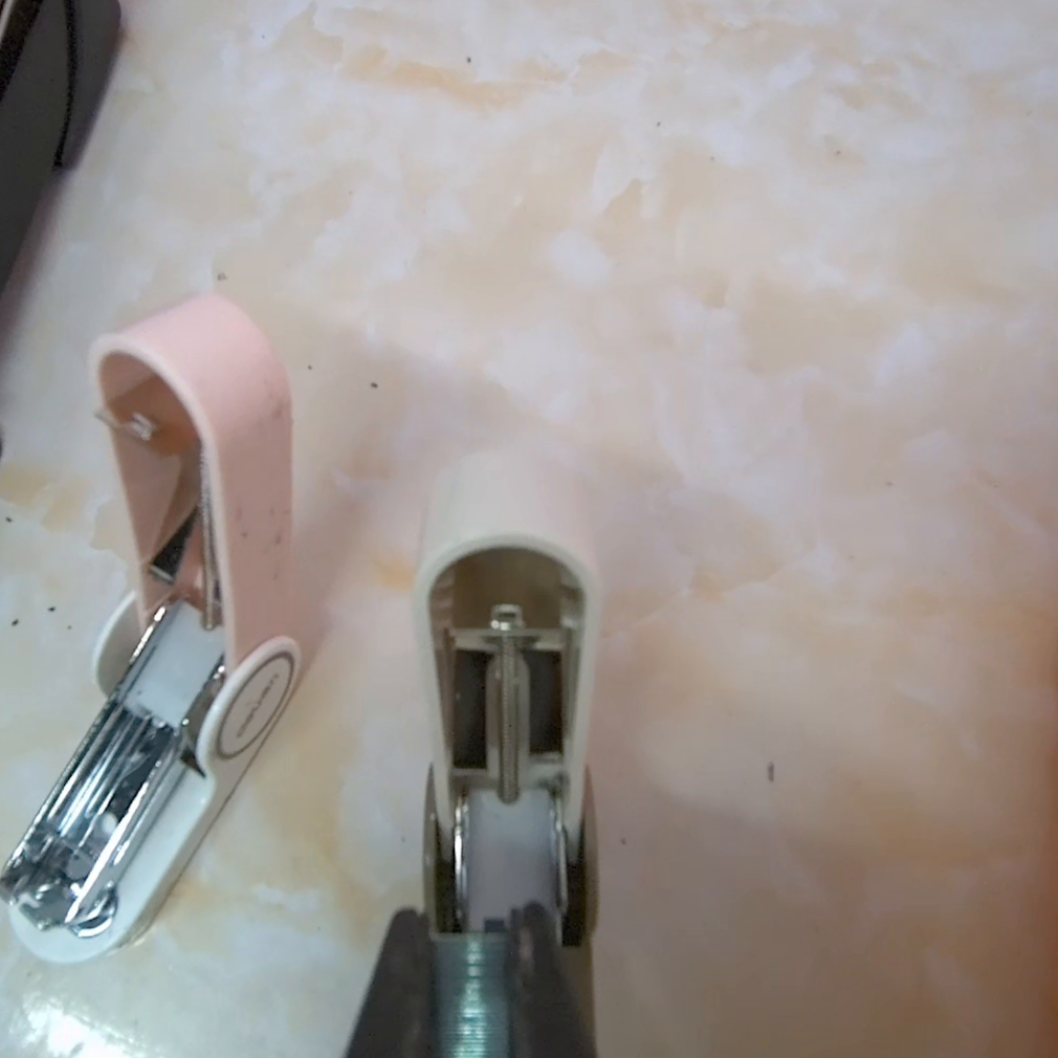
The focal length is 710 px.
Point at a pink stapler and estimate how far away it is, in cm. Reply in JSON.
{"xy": [199, 657], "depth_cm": 12.6}
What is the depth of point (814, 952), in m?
0.123
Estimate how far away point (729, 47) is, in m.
0.192
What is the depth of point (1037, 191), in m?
0.170
